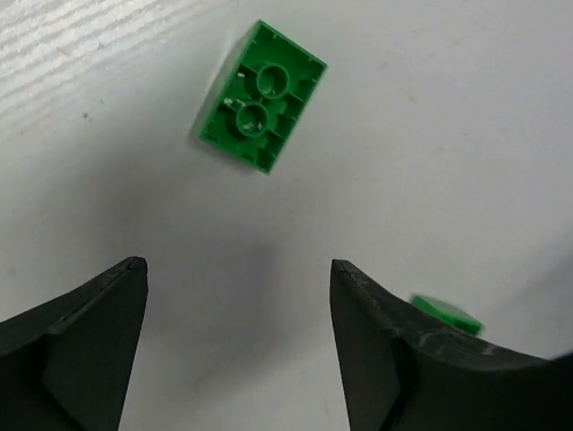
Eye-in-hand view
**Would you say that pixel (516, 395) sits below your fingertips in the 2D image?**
Yes.

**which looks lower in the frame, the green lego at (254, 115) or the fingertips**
In the frame, the fingertips appear lower than the green lego at (254, 115).

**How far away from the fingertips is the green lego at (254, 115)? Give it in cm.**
About 6.3 centimeters straight-line.

